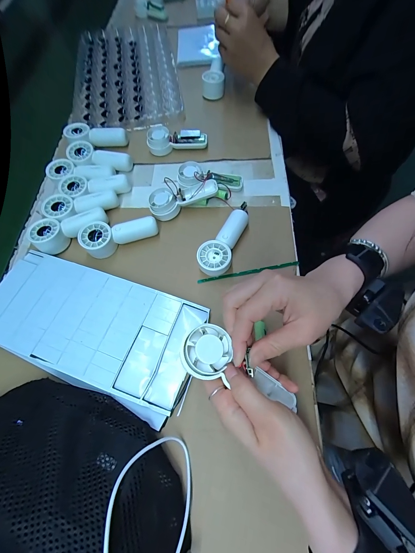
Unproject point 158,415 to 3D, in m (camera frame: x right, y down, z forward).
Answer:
(-0.055, 0.156, 0.262)

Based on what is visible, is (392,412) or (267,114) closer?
(392,412)

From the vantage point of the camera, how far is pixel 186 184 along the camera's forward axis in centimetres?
38.8

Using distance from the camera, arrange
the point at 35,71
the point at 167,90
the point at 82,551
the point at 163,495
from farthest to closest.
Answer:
the point at 35,71
the point at 167,90
the point at 163,495
the point at 82,551

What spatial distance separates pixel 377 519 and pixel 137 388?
0.761 ft

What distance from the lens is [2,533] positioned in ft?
0.545

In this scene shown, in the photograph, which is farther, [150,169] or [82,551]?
[150,169]

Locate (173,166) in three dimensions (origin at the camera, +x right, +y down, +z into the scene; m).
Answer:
(-0.064, -0.206, 0.437)

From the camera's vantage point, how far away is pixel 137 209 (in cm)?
40.1

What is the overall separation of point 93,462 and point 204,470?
0.374 feet

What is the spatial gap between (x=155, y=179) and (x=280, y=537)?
0.504 metres

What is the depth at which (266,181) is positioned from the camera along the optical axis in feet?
1.330

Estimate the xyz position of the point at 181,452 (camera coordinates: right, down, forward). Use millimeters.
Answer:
(-28, 188, 250)

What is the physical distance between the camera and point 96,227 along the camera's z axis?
1.128 ft

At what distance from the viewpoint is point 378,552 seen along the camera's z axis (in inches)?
6.33

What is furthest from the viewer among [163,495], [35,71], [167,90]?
[35,71]

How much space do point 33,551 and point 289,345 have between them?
0.773 ft

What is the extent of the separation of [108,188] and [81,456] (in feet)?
1.178

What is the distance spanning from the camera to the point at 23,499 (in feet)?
0.595

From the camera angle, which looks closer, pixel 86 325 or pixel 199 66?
pixel 86 325

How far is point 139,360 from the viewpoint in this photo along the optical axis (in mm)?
281

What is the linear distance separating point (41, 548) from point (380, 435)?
13.51 inches

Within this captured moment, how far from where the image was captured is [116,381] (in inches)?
10.59
